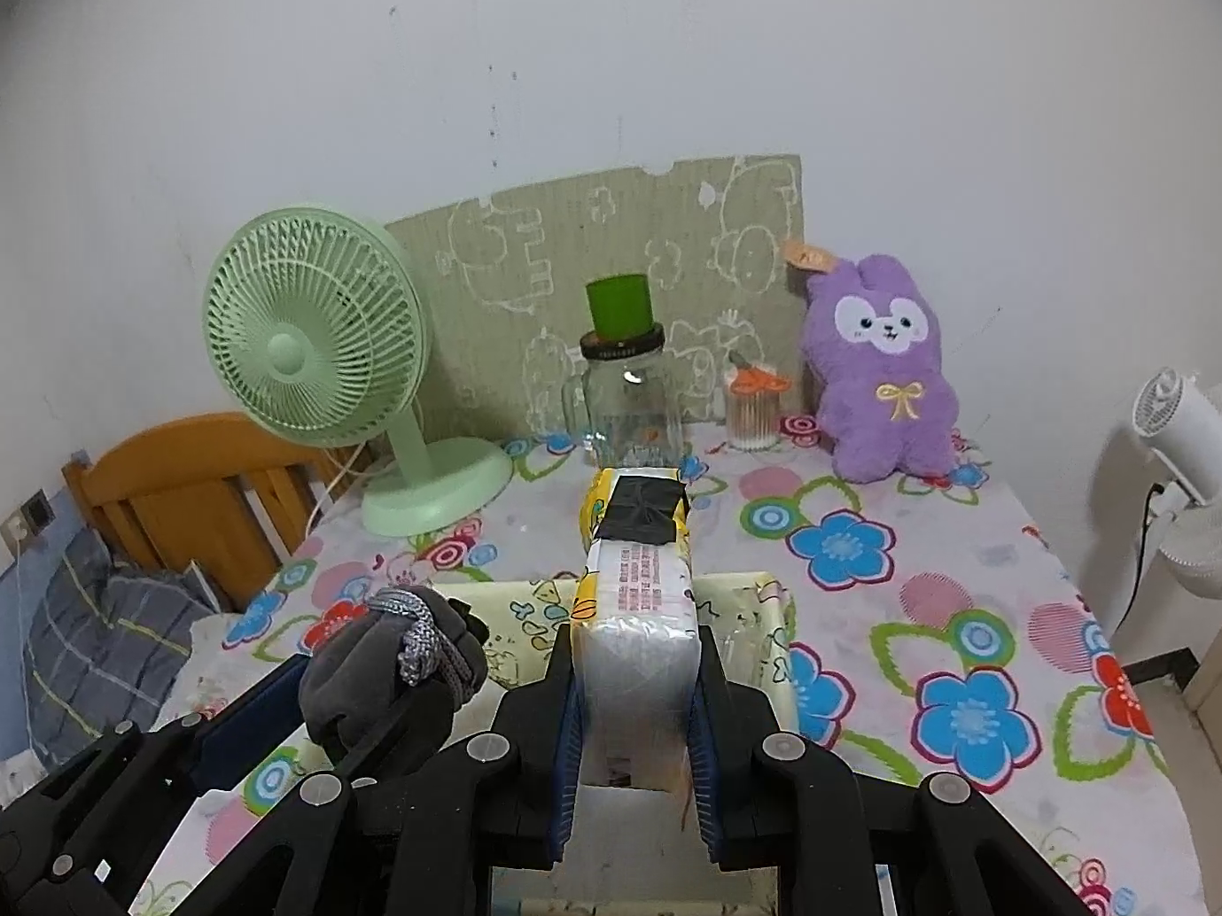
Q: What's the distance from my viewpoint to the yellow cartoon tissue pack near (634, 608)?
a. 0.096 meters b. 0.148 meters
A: a
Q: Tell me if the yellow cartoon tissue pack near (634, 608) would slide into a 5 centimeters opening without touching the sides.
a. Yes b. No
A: a
